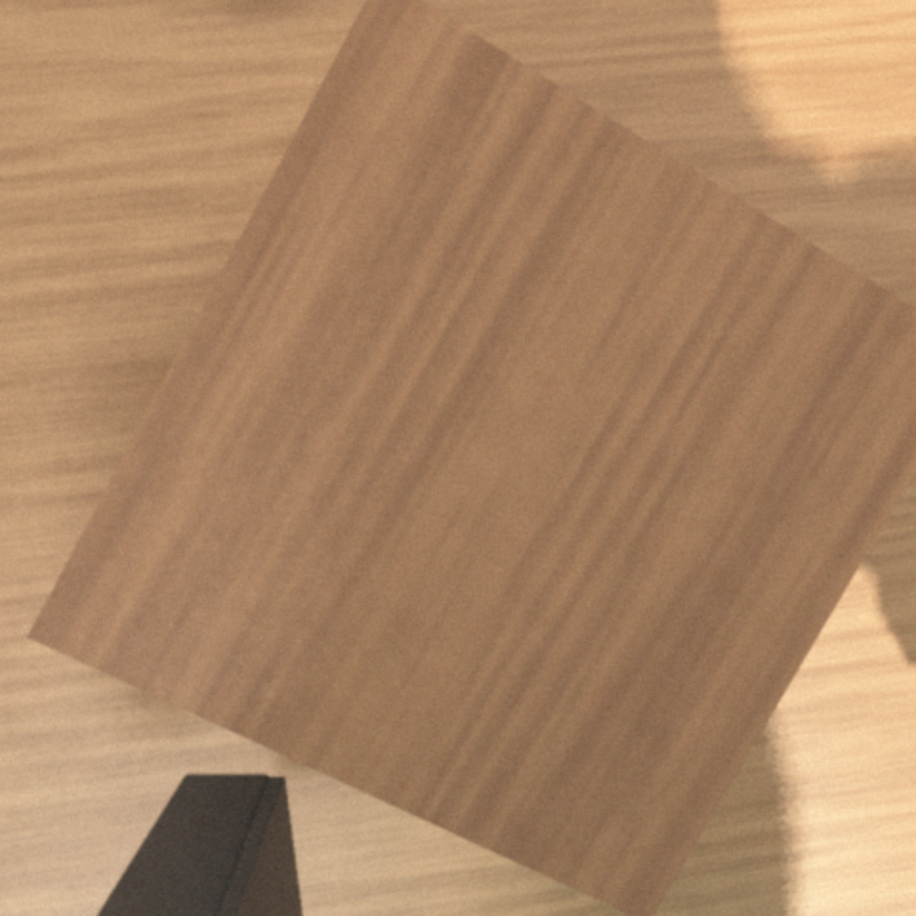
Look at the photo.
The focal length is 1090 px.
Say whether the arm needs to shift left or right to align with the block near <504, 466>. left
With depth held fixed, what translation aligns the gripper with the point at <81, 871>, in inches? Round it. 2 in left / 0 in down
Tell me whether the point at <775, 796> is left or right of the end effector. right
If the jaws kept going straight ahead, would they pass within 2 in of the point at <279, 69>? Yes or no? no
